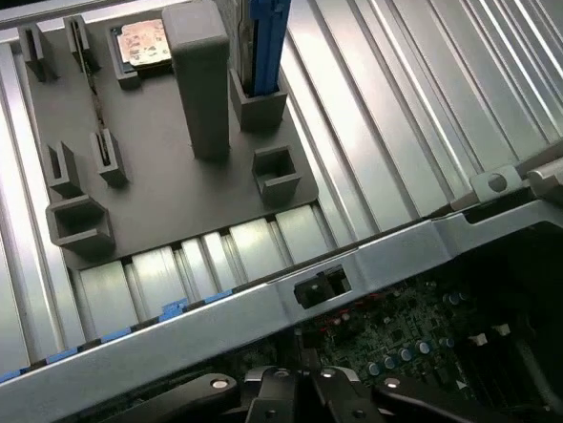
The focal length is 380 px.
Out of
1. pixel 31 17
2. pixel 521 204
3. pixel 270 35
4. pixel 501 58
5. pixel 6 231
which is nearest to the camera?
pixel 521 204

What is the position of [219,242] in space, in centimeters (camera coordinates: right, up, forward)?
(-5.1, -2.5, 30.9)

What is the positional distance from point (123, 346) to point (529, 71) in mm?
453

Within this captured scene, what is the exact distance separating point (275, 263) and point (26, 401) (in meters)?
0.208

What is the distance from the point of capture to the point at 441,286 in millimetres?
294

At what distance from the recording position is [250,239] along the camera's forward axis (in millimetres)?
311

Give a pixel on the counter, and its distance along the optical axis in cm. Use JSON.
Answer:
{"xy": [374, 112], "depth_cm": 35.8}

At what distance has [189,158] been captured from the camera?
1.060 ft

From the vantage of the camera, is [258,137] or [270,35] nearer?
[270,35]

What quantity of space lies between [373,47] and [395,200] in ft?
0.536

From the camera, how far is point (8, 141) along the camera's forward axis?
31.8 cm

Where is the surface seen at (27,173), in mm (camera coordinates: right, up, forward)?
(-214, 32, 312)

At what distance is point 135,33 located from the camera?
335mm

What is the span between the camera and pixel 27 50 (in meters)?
0.310

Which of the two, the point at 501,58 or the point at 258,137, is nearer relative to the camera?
the point at 258,137

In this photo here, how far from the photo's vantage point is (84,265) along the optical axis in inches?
11.38

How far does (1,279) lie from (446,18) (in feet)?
1.582

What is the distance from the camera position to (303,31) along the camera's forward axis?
1.247 ft
